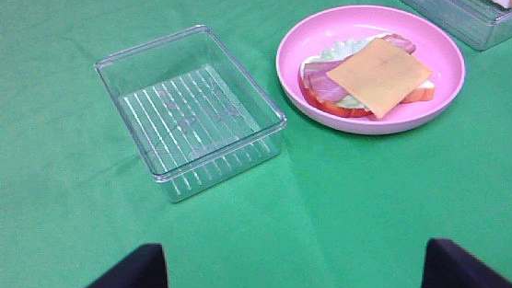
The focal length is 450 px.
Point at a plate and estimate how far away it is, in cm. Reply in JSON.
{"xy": [314, 35], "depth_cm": 57.3}
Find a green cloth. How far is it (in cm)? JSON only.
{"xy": [296, 259], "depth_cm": 39.2}
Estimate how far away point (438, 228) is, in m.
0.410
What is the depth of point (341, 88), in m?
0.490
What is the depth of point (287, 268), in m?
0.387
